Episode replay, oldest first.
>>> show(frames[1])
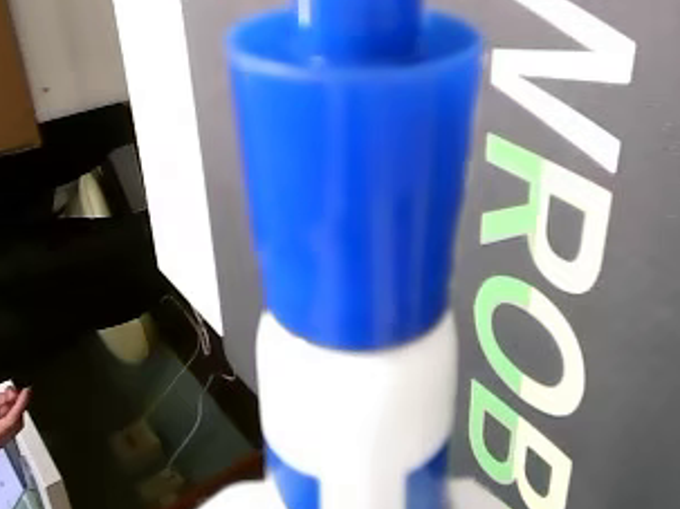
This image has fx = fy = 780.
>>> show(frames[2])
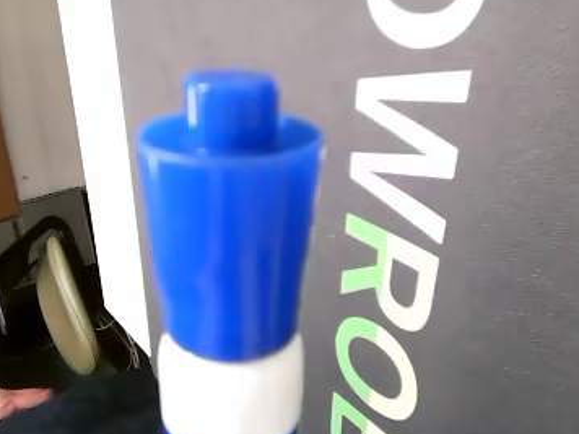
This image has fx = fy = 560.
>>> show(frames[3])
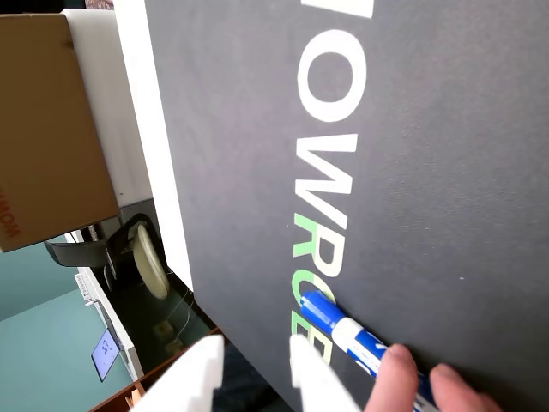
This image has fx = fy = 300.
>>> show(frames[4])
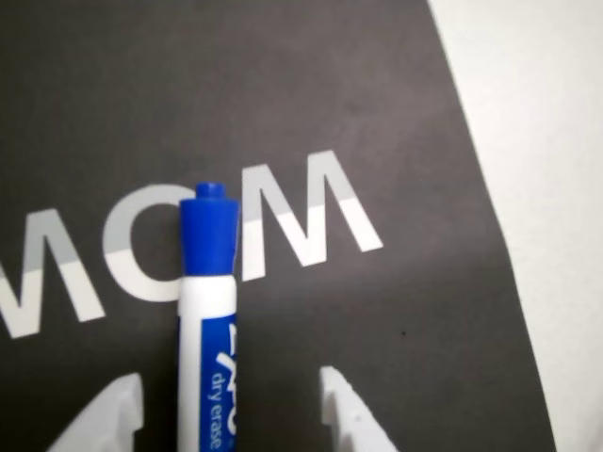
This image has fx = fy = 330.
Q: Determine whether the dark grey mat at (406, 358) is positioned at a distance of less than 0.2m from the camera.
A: yep
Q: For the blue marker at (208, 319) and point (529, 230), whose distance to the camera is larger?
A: That would be point (529, 230).
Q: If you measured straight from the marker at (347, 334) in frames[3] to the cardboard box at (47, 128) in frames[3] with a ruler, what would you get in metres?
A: That's roughly 0.672m.
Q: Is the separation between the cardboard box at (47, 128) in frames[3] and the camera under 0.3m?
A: nope
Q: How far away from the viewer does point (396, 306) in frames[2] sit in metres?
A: 0.194m, roughly.
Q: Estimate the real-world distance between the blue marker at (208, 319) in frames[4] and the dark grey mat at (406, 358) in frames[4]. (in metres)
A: Looks like 0.070m.
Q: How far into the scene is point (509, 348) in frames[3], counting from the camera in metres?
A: 0.117m from the camera.
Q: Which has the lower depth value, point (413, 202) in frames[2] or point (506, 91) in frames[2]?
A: Should be point (506, 91) in frames[2].
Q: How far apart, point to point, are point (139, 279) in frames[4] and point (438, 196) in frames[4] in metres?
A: About 0.109m.
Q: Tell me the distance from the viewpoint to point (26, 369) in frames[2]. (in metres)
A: 2.576m, roughly.
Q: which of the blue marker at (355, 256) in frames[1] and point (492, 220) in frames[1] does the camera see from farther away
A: Point (492, 220) in frames[1], by depth.
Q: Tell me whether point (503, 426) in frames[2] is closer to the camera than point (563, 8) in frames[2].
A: nope
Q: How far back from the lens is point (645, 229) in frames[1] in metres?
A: Roughly 0.165m.
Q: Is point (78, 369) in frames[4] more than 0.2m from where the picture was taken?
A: nope
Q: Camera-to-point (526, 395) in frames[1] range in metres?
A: 0.223m.
